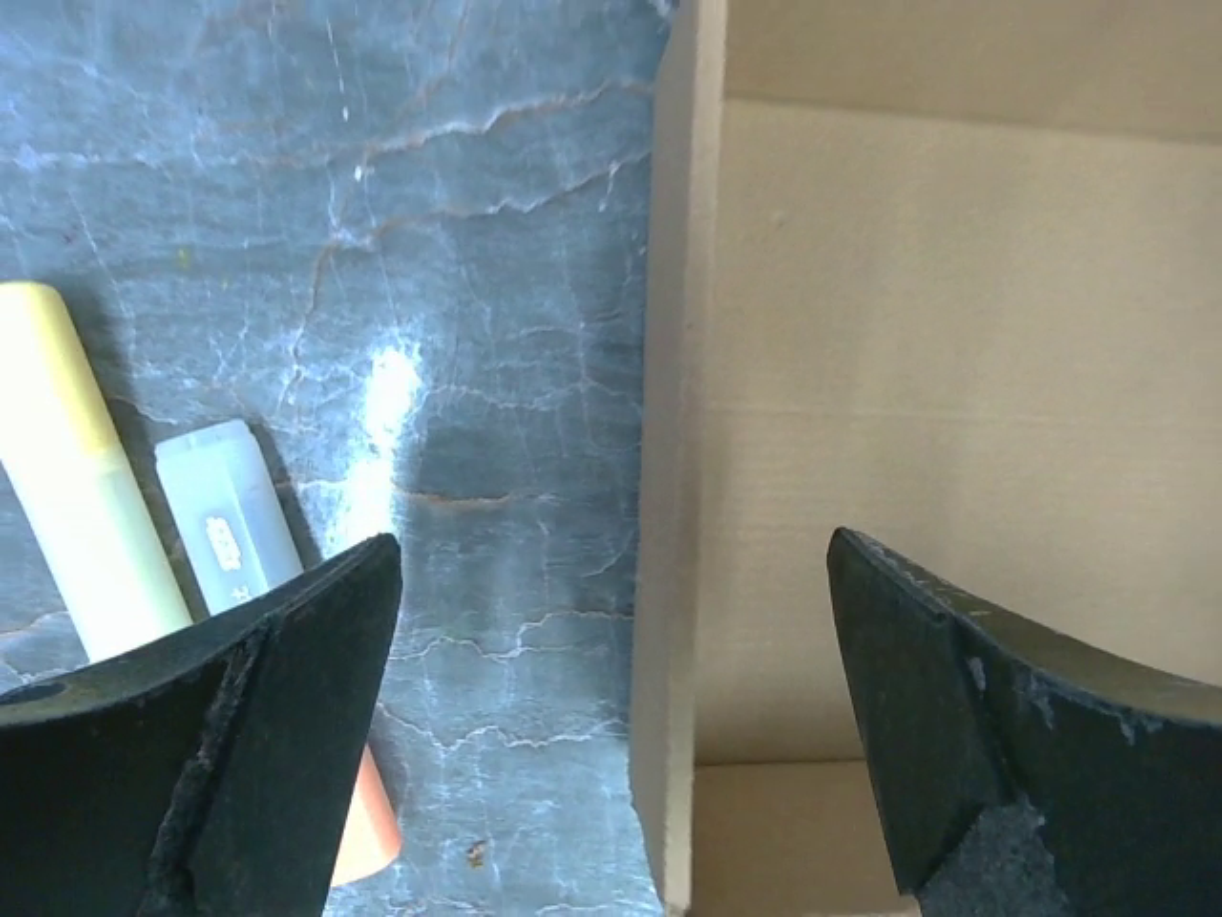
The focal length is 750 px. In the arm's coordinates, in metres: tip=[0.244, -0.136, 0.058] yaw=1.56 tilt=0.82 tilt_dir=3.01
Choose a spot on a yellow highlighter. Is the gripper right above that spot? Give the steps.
Yellow highlighter: pixel (65, 463)
Where the gripper would land: (591, 518)
Gap right in the picture ≈ -0.120 m
Gap up in the picture ≈ 0.018 m
Picture right, in the arm's axes = (cos(yaw), sin(yaw)) = (cos(1.56), sin(1.56)) = (0.011, 1.000)
Picture up, in the arm's axes = (-sin(yaw), cos(yaw)) = (-1.000, 0.011)
Move = gap right × picture right + gap up × picture up = -0.120 × (0.011, 1.000) + 0.018 × (-1.000, 0.011) = (-0.019, -0.120) m
Goal = tip + move = (0.244, -0.136) + (-0.019, -0.120) = (0.225, -0.256) m
Length of the move = √((-0.019)² + (-0.120)²) = 0.121 m
Lined up (within 0.02 m)? 0.121 ≥ 0.02, so no
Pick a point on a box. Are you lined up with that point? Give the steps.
Box: pixel (936, 319)
Where the gripper would land: (591, 518)
Gap right in the picture ≈ 0.095 m
Gap up in the picture ≈ 0.053 m
Picture right, in the arm's axes = (cos(yaw), sin(yaw)) = (cos(1.56), sin(1.56)) = (0.011, 1.000)
Picture up, in the arm's axes = (-sin(yaw), cos(yaw)) = (-1.000, 0.011)
Move = gap right × picture right + gap up × picture up = 0.095 × (0.011, 1.000) + 0.053 × (-1.000, 0.011) = (-0.052, 0.096) m
Goal = tip + move = (0.244, -0.136) + (-0.052, 0.096) = (0.192, -0.040) m
Length of the move = √((-0.052)² + 0.096²) = 0.109 m
Lined up (within 0.02 m)? 0.109 ≥ 0.02, so no
